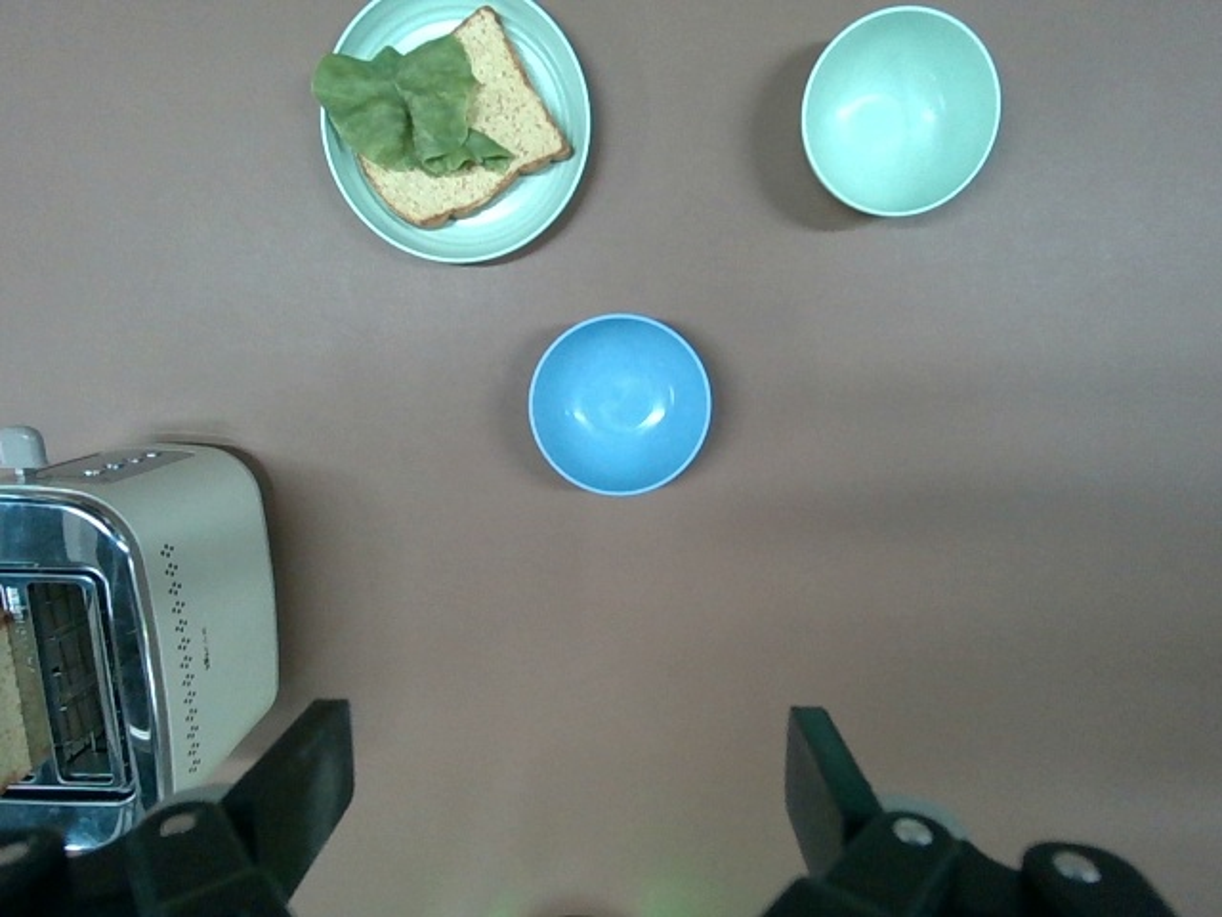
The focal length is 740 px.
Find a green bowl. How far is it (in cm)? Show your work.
Position in the image: (902, 104)
Edges: (802, 110), (999, 110)
Size in the image = 999 - 802 = 197 px
Real size ≈ 13.2 cm
Distance = focal length × real size / size in the image = 740 × 13.2 / 197 = 49.6 cm
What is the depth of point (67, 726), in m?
0.493
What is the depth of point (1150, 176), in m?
0.555
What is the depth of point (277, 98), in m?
0.562
